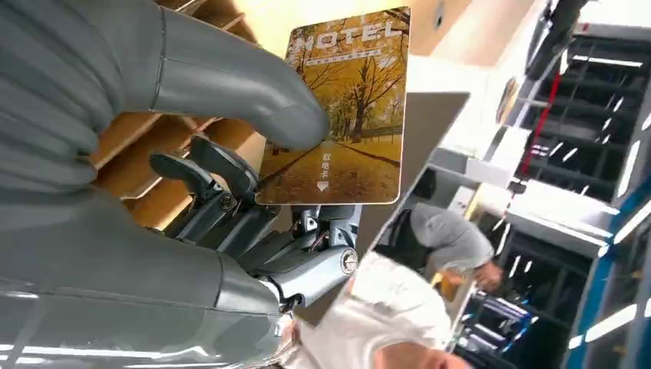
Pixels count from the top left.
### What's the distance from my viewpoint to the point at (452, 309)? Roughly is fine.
98 in.

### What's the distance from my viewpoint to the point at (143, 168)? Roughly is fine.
10 in.

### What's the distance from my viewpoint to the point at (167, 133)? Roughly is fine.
11 in.

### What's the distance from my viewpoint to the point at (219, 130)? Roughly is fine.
12 in.

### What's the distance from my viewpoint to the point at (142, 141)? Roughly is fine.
11 in.

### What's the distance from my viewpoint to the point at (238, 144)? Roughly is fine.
12 in.

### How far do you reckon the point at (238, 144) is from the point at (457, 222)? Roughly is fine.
71 in.

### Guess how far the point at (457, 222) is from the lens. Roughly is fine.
74 in.

